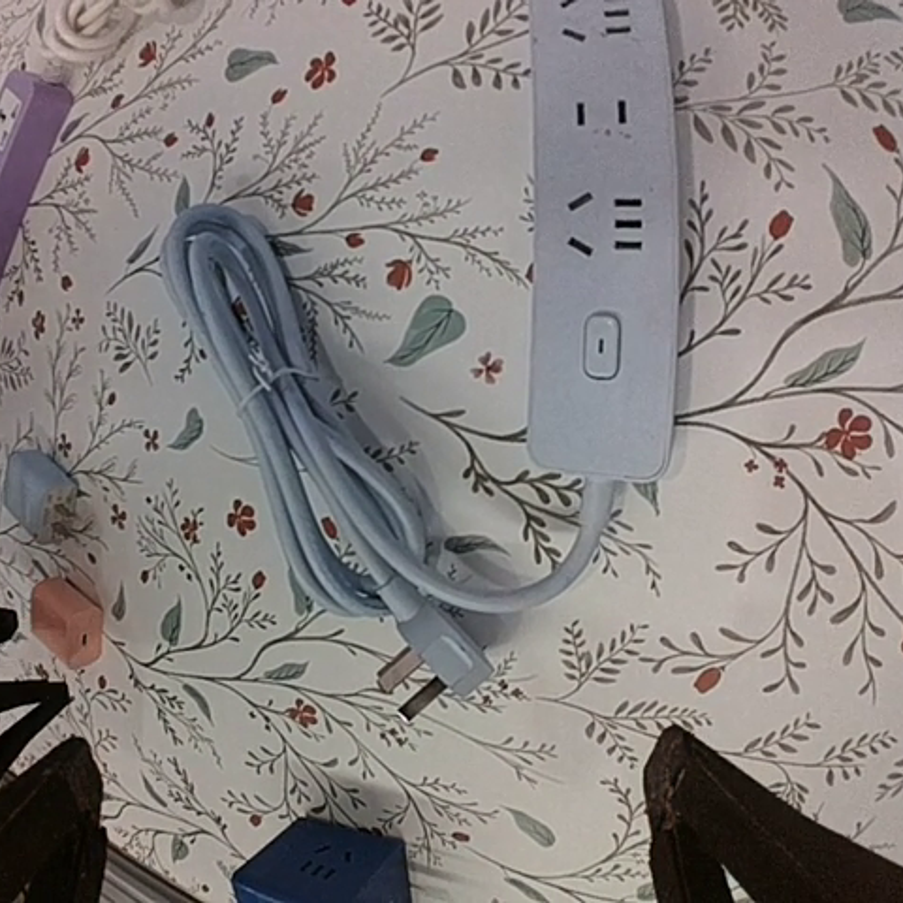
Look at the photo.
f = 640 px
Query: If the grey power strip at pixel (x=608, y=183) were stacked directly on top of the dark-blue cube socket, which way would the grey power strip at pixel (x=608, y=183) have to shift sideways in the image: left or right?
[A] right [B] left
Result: [B] left
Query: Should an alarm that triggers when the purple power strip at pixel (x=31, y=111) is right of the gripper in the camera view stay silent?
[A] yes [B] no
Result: [A] yes
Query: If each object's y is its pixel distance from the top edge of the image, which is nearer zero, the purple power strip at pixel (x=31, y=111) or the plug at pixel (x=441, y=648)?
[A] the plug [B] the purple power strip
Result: [B] the purple power strip
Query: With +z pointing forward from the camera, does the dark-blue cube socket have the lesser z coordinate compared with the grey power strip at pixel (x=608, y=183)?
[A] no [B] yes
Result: [A] no
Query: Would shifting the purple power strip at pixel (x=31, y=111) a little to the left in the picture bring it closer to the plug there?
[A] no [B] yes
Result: [A] no
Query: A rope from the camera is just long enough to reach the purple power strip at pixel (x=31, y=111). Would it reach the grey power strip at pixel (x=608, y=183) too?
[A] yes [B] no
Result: [A] yes
